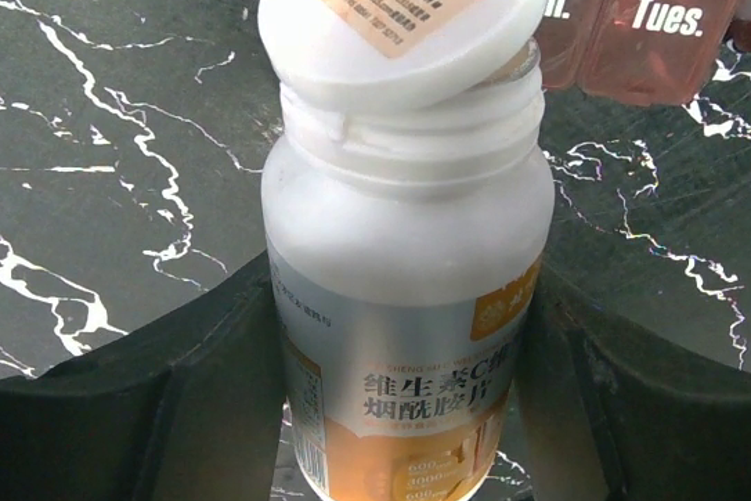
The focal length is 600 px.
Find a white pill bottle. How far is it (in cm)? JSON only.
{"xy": [410, 188], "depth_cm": 8.0}
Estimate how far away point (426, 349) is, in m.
0.093
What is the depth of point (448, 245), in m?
0.084
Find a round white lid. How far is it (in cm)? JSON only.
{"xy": [353, 74], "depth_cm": 7.0}
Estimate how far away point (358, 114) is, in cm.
7.3
